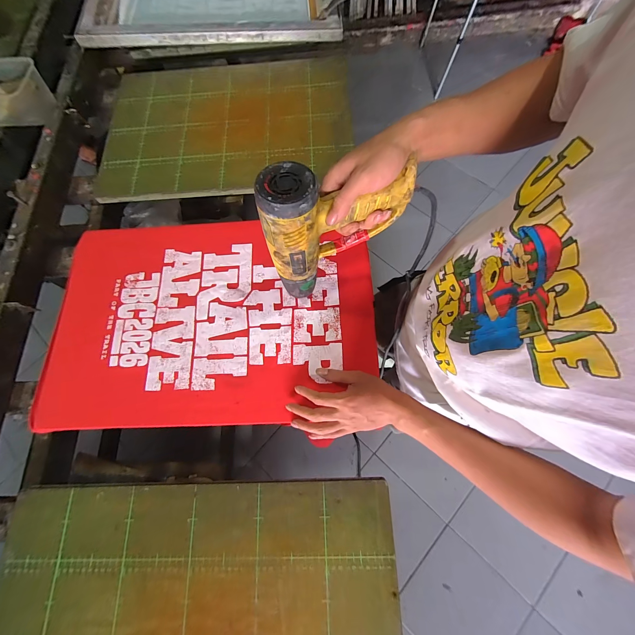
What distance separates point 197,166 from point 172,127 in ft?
0.44

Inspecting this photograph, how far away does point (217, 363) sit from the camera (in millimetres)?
491

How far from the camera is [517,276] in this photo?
0.783ft

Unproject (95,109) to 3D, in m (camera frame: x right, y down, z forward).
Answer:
(-0.598, -0.560, 0.734)

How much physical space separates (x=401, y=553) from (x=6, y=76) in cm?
199.4

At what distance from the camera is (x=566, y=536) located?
0.930 ft

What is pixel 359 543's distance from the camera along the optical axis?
404 mm

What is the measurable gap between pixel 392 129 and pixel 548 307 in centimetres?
23.9

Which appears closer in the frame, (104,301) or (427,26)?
(104,301)

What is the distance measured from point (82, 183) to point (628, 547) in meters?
1.04

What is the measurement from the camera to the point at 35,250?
1.822 ft

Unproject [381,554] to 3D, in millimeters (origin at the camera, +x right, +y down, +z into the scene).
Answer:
(93, 345, 396)

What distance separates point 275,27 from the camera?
70.2 centimetres

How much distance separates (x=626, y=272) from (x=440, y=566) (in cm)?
154.2

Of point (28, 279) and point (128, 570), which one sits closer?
point (128, 570)

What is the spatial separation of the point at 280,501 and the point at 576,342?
0.42m

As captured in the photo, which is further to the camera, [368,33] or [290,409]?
[368,33]

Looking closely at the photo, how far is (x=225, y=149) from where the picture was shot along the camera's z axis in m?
0.63

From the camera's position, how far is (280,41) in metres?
0.71

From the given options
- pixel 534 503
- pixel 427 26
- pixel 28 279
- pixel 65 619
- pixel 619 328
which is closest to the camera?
pixel 619 328

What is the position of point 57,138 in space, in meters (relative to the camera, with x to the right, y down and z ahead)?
(-0.599, -0.412, 0.628)

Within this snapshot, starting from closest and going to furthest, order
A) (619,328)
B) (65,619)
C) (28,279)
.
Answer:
(619,328) < (65,619) < (28,279)

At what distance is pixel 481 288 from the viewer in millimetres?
291
